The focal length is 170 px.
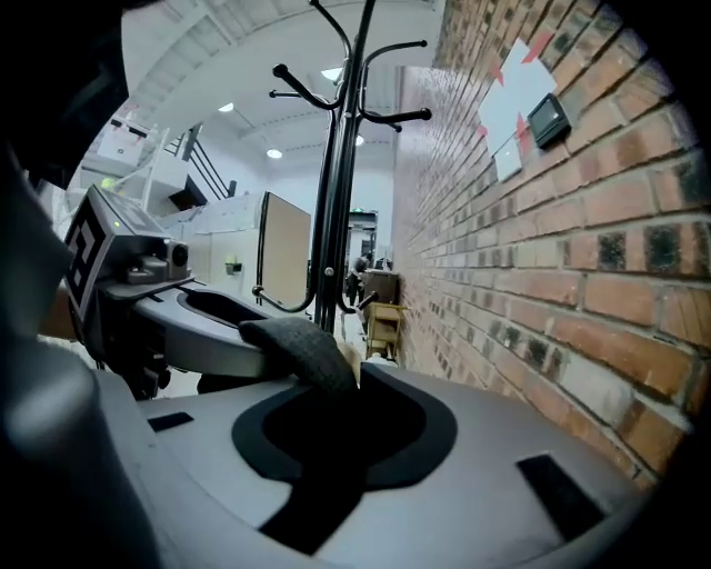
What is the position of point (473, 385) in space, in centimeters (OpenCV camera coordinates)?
(33.4, 28.3, 36.9)

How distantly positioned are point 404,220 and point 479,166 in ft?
5.35

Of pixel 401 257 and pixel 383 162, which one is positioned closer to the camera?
pixel 401 257

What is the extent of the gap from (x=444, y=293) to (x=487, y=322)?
327 millimetres

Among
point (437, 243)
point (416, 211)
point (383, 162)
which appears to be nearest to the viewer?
point (437, 243)

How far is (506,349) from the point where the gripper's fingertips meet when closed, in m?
0.40

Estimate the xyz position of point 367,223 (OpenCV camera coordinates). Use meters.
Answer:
(0.353, -1.683, 4.513)

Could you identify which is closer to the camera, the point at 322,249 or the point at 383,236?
the point at 322,249

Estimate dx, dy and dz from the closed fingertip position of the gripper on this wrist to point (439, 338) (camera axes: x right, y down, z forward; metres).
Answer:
(0.387, 0.190, 0.579)

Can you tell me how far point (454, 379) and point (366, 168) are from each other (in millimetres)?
5219

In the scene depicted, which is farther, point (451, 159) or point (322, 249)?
point (451, 159)

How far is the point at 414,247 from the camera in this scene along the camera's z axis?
138.4 centimetres

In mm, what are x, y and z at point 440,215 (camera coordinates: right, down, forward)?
(450, -363, 786)

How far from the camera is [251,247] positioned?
1.43 meters

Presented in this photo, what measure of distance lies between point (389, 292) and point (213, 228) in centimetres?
219.5

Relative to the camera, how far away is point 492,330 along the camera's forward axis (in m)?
0.34

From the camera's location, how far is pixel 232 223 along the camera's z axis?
56.99 inches

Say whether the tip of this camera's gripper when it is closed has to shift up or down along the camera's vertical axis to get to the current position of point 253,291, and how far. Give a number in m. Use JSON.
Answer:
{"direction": "up", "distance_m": 0.040}

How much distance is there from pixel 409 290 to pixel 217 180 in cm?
419.5

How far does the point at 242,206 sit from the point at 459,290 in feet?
6.21

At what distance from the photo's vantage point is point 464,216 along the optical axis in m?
0.53

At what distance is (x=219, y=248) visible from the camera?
152.1cm

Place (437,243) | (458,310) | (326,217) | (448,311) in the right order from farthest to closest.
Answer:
(437,243) > (448,311) > (458,310) > (326,217)

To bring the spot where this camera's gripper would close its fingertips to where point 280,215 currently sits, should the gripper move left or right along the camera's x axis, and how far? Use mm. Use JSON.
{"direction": "left", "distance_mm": 759}

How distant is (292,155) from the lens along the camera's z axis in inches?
172.19

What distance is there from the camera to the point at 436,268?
0.83 m

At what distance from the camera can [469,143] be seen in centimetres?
42.7
